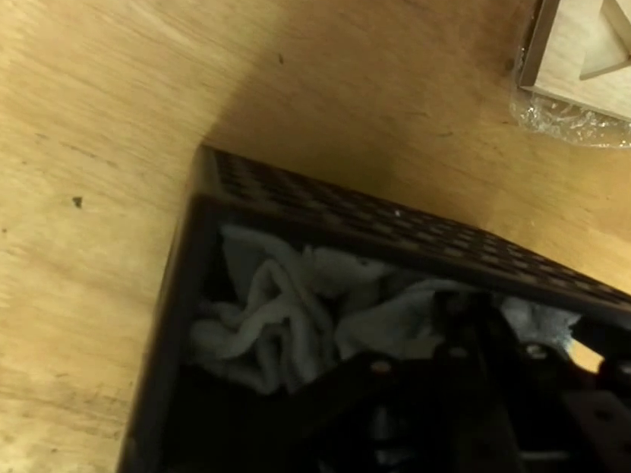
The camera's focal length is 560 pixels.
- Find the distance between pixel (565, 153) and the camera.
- That's 10.0 inches.
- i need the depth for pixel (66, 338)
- 9.2 inches, roughly.
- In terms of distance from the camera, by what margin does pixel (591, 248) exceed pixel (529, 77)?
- Roughly 1.6 inches.
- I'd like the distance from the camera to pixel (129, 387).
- Maybe 9.6 inches.
